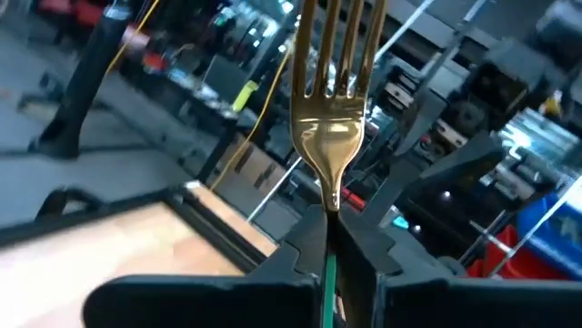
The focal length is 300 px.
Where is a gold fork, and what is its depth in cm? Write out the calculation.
Location: (326, 114)
Opposite edges: (292, 95), (365, 108)
Apparent span = √((365 - 292)² + (108 - 95)²) = 74 px
True span ≈ 2.7 cm
Depth = focal length × true span / apparent span = 300 × 2.7 / 74 = 10.9 cm
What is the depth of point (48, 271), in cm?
36.4
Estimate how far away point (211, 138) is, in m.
2.988
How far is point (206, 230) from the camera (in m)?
0.620
